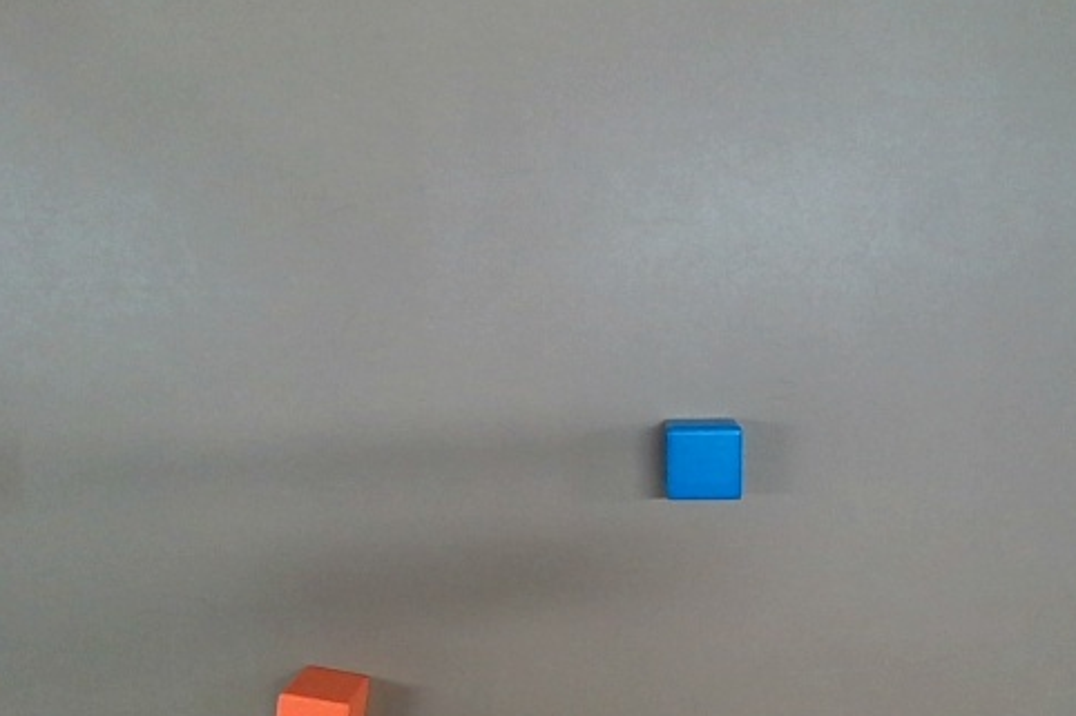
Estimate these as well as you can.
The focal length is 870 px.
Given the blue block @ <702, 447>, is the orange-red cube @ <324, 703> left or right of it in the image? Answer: left
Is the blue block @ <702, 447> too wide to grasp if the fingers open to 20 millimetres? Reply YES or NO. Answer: YES
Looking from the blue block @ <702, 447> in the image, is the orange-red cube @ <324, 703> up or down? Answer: down
